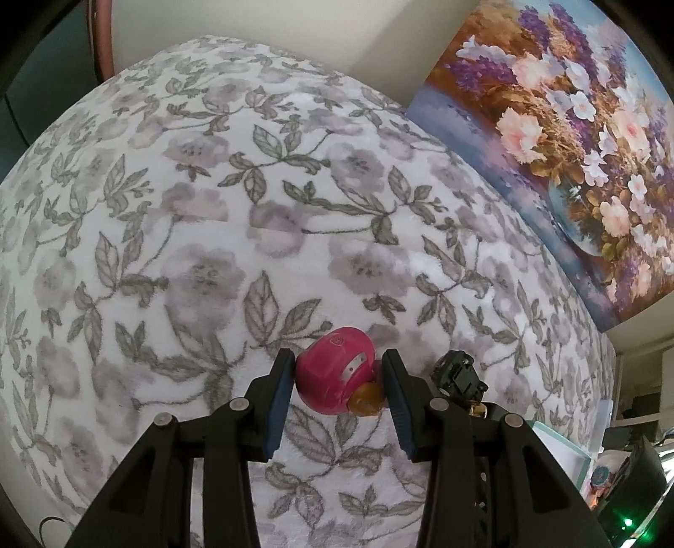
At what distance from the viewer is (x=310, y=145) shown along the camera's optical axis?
0.24m

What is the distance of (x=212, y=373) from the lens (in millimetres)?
154

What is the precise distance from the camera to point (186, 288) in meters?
0.16

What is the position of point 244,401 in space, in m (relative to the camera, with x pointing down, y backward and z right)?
(0.036, -0.074, -0.029)

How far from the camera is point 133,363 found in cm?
13.7

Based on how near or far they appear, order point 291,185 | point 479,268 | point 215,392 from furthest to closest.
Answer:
point 479,268
point 291,185
point 215,392

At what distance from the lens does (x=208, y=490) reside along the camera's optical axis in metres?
0.04

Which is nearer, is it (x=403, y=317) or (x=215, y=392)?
(x=215, y=392)

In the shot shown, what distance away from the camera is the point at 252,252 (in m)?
0.19

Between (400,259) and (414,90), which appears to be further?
(414,90)

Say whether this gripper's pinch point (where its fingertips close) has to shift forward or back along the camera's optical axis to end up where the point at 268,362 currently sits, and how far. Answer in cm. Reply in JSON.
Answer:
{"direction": "forward", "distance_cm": 3.6}

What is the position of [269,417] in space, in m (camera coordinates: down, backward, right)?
(0.039, -0.070, -0.020)

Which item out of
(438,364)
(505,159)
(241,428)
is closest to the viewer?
(241,428)

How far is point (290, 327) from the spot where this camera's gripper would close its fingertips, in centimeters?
5.8

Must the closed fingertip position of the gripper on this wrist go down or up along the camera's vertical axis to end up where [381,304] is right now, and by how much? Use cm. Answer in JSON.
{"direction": "up", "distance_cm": 2.3}

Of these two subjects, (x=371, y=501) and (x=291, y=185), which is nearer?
(x=371, y=501)

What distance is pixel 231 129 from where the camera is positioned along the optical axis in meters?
0.22

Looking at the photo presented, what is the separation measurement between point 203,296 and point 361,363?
12.6 centimetres

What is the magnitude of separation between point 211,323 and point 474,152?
38.0 centimetres

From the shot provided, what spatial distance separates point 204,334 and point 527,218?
43.7 cm

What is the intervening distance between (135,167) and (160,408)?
0.22 metres

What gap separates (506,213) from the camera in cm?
29.9

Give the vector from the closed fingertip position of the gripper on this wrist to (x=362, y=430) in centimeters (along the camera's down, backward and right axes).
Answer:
(6.8, -3.8, 2.0)

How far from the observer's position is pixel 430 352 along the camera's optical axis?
202 millimetres

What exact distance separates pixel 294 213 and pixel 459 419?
18.9cm

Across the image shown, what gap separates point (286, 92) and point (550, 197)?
398 millimetres

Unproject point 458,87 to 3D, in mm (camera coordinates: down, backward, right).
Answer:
(-268, -234, 163)
